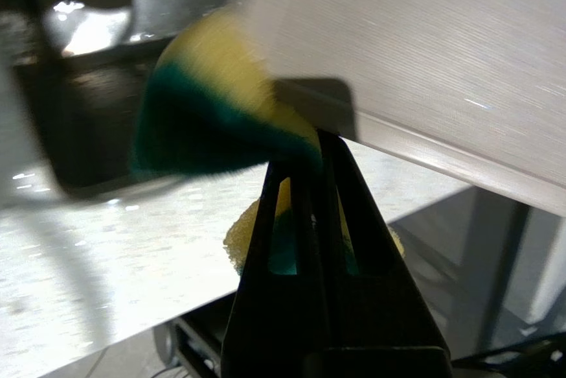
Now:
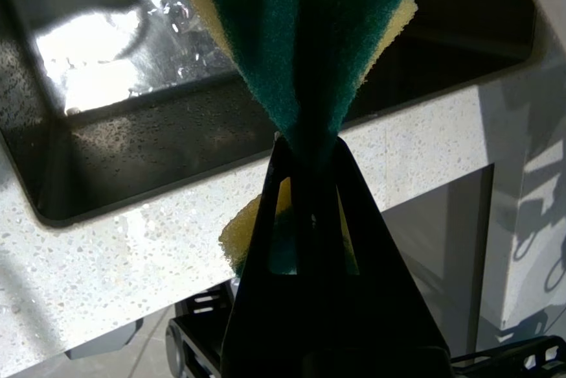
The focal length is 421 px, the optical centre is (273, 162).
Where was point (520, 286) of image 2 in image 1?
[552, 279]
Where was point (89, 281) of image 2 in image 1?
[116, 270]
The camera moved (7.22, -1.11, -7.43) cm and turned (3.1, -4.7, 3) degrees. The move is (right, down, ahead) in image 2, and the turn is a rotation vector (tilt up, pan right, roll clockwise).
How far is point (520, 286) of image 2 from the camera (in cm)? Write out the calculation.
In image 1: (552, 279)
Lens distortion: small
Corrected for the turn = (552, 279) rotated by (-3.1, 4.7, -3) degrees = (617, 295)
Parallax in x = 617 - 520 = 97 px
Pixels from centre = 617 - 273 = 344 px
Depth = (focal length * move right - pixels from centre * move ahead) / parallax = (421 * 7.22 - 344 * (-7.43)) / 97 = (3039.62 - (-2555.92)) / 97 = 5595.54 / 97 = 57.7 cm
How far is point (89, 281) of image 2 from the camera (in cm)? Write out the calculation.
In image 1: (116, 270)
Lens distortion: small
Corrected for the turn = (116, 270) rotated by (-3.1, 4.7, -3) degrees = (158, 299)
Parallax in x = 158 - 89 = 69 px
Pixels from centre = 158 - 273 = -115 px
Depth = (focal length * move right - pixels from centre * move ahead) / parallax = (421 * 7.22 - (-115) * (-7.43)) / 69 = (3039.62 - 854.45) / 69 = 2185.17 / 69 = 31.7 cm
